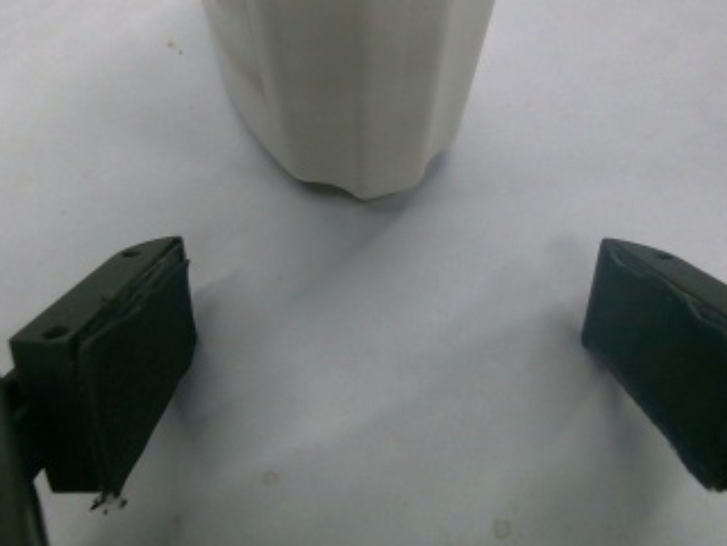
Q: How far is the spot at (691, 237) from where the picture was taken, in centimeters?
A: About 11.6 centimeters from the camera.
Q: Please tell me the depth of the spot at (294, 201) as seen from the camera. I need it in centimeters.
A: Looks like 11.6 centimeters.
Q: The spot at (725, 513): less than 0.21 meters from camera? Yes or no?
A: yes
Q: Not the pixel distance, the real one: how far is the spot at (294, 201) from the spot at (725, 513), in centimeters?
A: I get 10.3 centimeters.
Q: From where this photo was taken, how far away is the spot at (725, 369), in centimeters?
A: The camera is 6.5 centimeters from the spot at (725, 369).
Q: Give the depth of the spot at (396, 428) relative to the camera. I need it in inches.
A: Close to 3.8 inches.
